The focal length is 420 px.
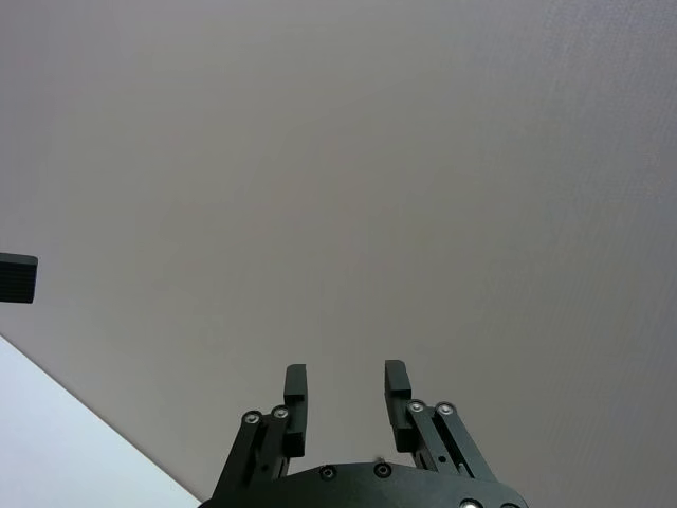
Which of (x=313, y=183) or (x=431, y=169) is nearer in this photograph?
(x=431, y=169)

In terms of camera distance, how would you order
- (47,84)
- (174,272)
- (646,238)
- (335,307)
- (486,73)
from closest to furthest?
(646,238) < (486,73) < (335,307) < (174,272) < (47,84)

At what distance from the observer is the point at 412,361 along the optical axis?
24.6 cm

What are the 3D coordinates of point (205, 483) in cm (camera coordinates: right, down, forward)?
(-9.7, 17.0, 30.7)

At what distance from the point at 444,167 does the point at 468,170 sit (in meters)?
0.014

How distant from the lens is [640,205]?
0.653ft

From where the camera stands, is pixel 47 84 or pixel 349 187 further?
pixel 47 84

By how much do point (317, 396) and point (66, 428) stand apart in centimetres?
21.7

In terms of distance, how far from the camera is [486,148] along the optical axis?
9.24 inches

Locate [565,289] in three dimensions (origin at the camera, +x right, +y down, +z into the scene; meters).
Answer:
(0.117, 0.018, 0.211)

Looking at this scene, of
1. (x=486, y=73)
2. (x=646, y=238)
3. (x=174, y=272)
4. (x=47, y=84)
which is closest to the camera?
(x=646, y=238)

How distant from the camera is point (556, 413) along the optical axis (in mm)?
209

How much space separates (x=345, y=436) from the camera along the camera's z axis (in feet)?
0.860

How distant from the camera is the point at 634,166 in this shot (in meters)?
0.201

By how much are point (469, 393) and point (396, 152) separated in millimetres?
148

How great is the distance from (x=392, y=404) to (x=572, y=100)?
0.183 metres

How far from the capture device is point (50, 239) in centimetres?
42.0

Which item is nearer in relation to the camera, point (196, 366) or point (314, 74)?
point (314, 74)

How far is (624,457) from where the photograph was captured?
0.640 ft

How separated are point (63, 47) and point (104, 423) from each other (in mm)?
381

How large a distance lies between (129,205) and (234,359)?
0.174 m

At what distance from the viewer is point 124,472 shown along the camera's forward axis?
0.304 m

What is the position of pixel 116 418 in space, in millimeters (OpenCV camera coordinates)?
(-189, 141, 356)
